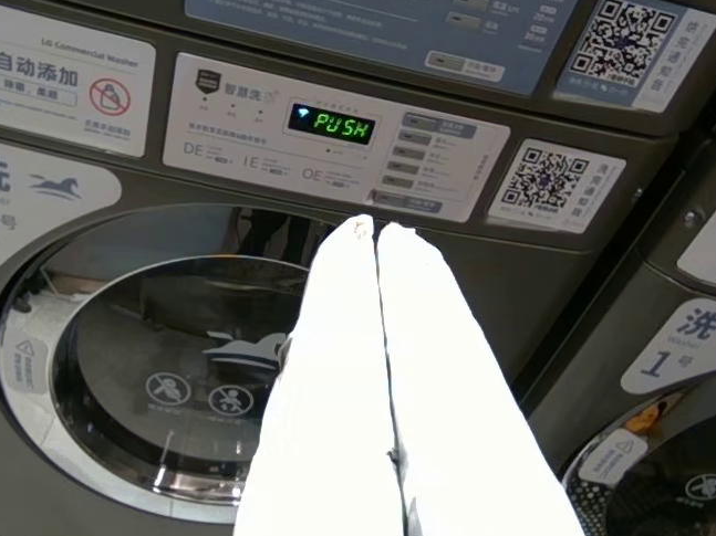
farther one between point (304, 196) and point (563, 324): Point (563, 324)
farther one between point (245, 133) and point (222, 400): Point (222, 400)
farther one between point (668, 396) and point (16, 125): Point (668, 396)
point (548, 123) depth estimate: 62.7 centimetres
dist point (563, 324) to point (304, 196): 37.8 centimetres
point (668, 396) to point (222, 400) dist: 51.2 centimetres
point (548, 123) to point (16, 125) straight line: 44.3 centimetres
